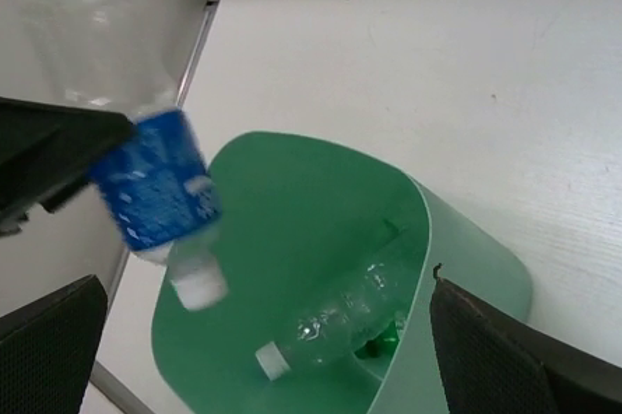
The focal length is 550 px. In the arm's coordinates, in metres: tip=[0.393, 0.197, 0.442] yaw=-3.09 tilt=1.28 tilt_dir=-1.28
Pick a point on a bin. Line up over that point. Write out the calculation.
Bin: pixel (309, 203)
Spot straight below the gripper: (587, 364)
Error right in the picture ≈ -0.169 m
Error up in the picture ≈ 0.135 m
Picture right, in the arm's axes = (cos(yaw), sin(yaw)) = (cos(-3.09), sin(-3.09)) = (-0.999, -0.052)
Picture up, in the arm's axes = (-sin(yaw), cos(yaw)) = (0.052, -0.999)
Move = error right × picture right + error up × picture up = -0.169 × (-0.999, -0.052) + 0.135 × (0.052, -0.999) = (0.176, -0.126) m
Target = tip + move = (0.393, 0.197) + (0.176, -0.126) = (0.569, 0.071) m
Length of the move = √(0.176² + (-0.126)²) = 0.216 m
Already lined up (within 0.02 m)? 0.216 ≥ 0.02, so no
